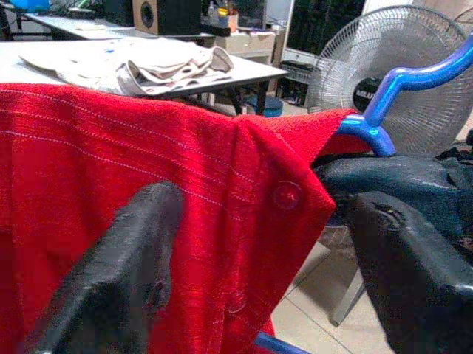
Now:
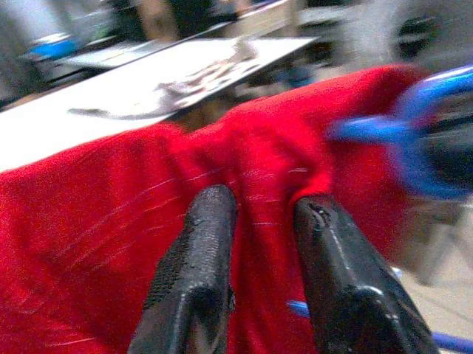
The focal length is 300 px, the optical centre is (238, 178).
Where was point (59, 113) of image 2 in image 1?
[7, 63]
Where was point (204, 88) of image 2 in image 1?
[173, 83]
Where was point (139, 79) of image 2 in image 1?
[107, 55]
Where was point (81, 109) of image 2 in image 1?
[34, 66]
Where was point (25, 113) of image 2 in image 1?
out of view
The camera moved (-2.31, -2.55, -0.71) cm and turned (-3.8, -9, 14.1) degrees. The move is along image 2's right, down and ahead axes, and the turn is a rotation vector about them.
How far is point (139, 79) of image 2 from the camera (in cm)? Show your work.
Match in image 1: (107, 55)
Lens distortion: small
Corrected for the turn = (107, 55) rotated by (3.8, 9, -14.1) degrees = (130, 69)
Disparity in y = 69 - 79 = -10 px
Pixels from centre = 69 - 178 = -109 px
Depth = (focal length * move down - pixels from centre * move ahead) / disparity = (300 * (-2.55) - (-109) * (-0.71)) / (-10) = (-765 - 77.39) / (-10) = -842.39 / (-10) = 84.2 cm
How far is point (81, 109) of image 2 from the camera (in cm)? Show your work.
Match in image 1: (34, 66)
Lens distortion: small
Corrected for the turn = (34, 66) rotated by (3.8, 9, -14.1) degrees = (72, 99)
Disparity in y = 99 - 109 = -10 px
Pixels from centre = 99 - 178 = -79 px
Depth = (focal length * move down - pixels from centre * move ahead) / disparity = (300 * (-2.55) - (-79) * (-0.71)) / (-10) = (-765 - 56.09) / (-10) = -821.09 / (-10) = 82.1 cm
